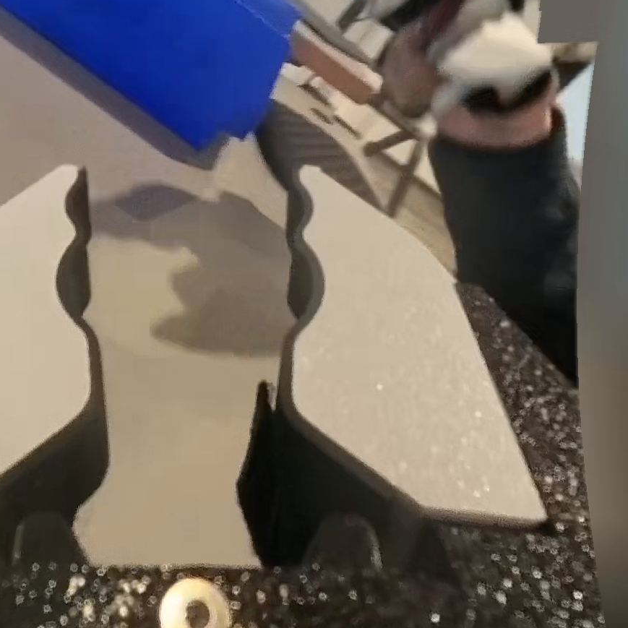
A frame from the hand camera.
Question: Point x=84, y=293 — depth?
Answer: 10.1 centimeters.

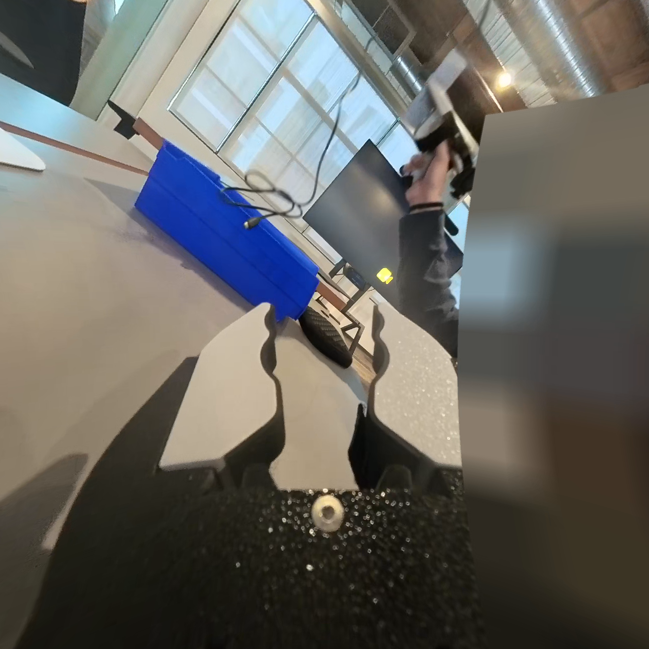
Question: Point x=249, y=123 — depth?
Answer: 362.8 centimeters.

